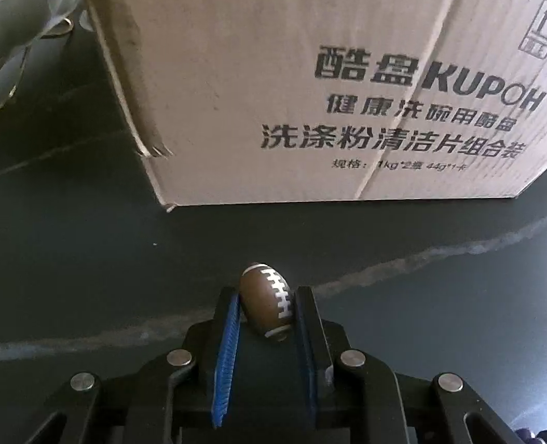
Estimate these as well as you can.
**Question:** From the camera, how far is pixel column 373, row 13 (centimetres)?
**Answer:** Its depth is about 7.2 centimetres.

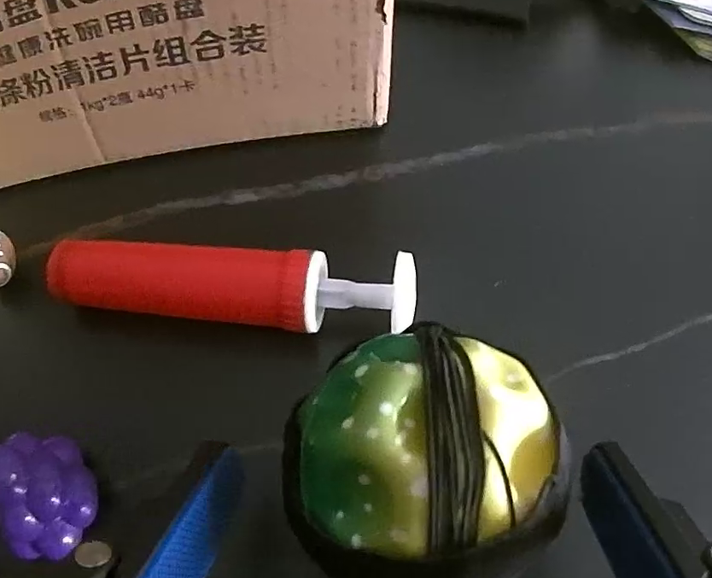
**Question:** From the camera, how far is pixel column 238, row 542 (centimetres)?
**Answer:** Its depth is about 12.9 centimetres.

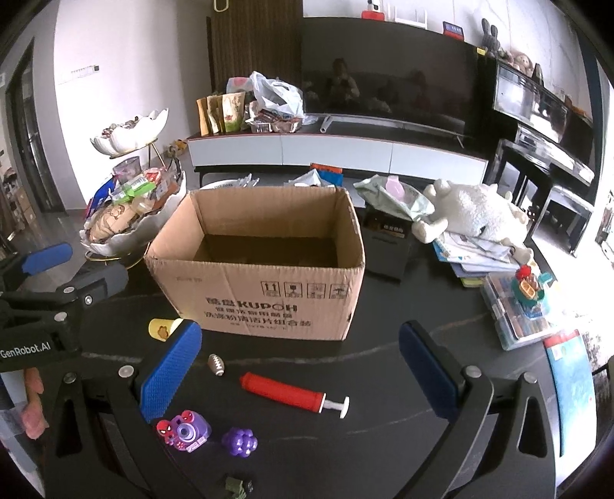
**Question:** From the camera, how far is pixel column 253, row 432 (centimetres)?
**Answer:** Its depth is about 21.2 centimetres.

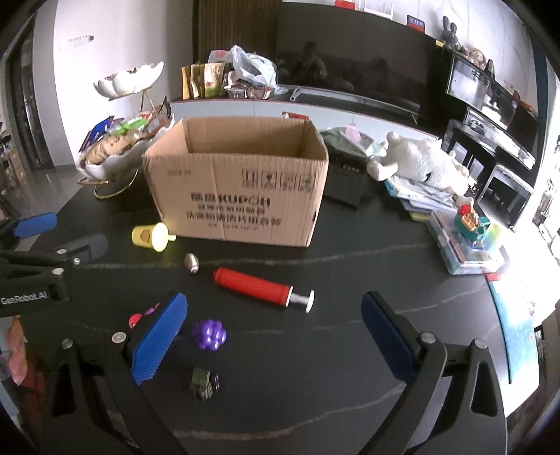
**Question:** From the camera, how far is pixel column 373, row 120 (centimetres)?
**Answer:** Its depth is about 114.9 centimetres.

